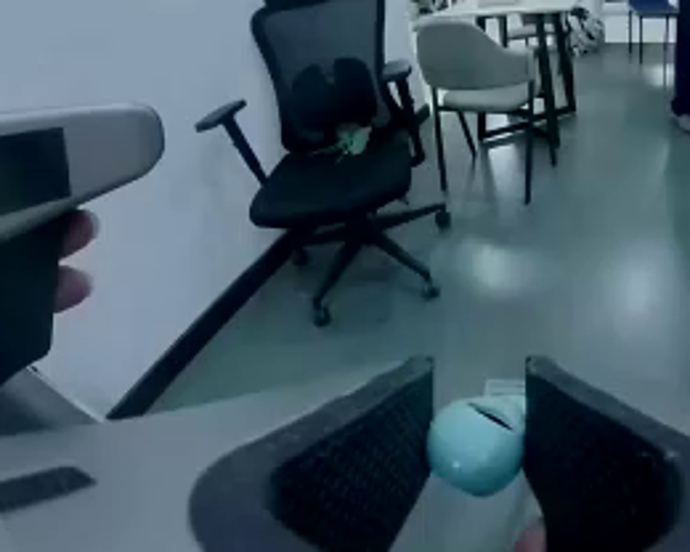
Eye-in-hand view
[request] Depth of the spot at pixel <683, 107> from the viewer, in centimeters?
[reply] 137 centimeters
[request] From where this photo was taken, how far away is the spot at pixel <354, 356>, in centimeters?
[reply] 127 centimeters
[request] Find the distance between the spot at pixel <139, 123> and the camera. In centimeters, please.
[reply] 13 centimeters
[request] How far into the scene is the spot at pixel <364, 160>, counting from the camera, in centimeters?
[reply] 124 centimeters
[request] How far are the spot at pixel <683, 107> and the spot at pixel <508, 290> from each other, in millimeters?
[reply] 1421 millimeters
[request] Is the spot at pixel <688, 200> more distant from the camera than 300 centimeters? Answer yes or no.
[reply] No
